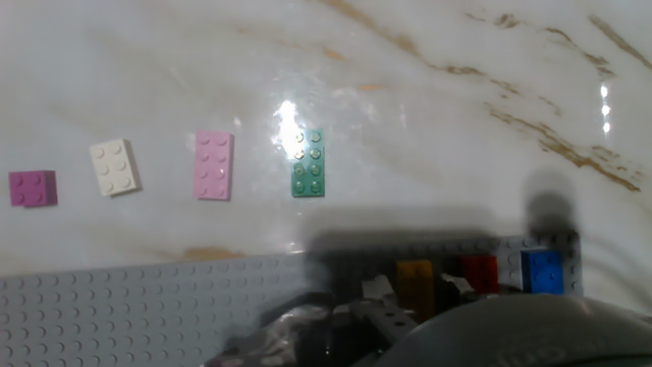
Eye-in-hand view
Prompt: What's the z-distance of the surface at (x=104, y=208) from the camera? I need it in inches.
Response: Roughly 8.8 in.

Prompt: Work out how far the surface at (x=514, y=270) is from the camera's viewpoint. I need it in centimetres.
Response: The camera is 23.3 cm from the surface at (x=514, y=270).

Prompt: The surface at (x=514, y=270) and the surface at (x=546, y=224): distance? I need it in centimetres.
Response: I get 2.9 cm.

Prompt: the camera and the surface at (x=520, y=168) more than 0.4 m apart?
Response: No.

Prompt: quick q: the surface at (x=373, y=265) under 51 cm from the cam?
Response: Yes.

